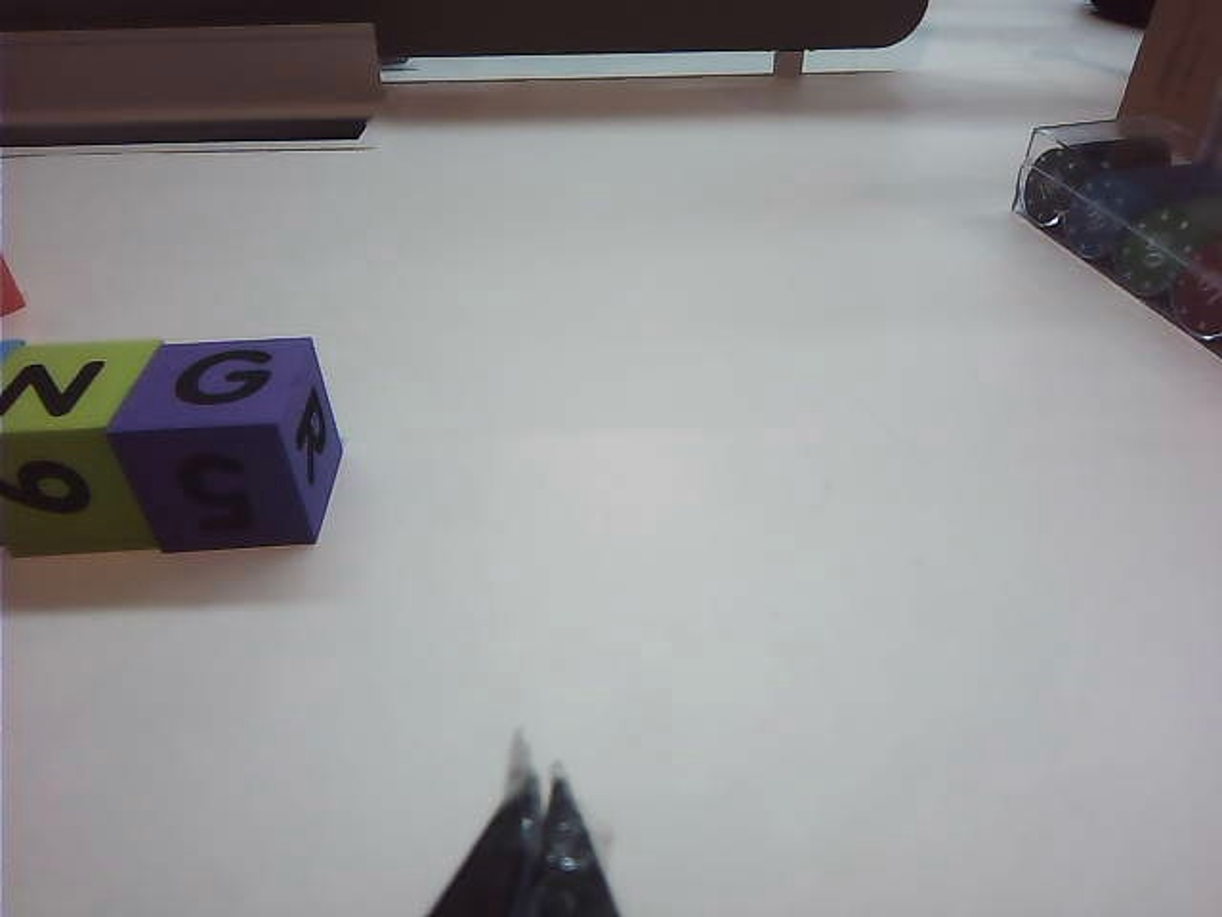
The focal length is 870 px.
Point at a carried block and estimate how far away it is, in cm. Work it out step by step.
Location: (222, 438)
Edge pixels: (116, 451), (339, 437)
Apparent span = sqrt((339 - 116)^2 + (451 - 437)^2) = 223 px
True span ≈ 7.1 cm
Distance = focal length * true span / apparent span = 870 * 7.1 / 223 = 27.7 cm
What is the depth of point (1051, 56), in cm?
74.8
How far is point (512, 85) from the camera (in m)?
0.701
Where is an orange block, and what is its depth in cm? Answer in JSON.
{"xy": [10, 297], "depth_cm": 40.9}
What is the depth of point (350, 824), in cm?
21.6
